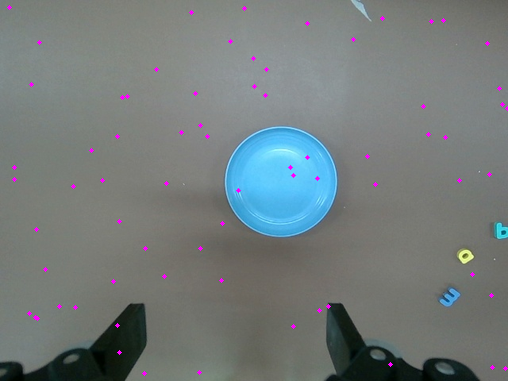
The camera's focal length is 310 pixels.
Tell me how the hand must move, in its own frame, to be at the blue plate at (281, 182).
55mm right, 49mm up, 402mm forward
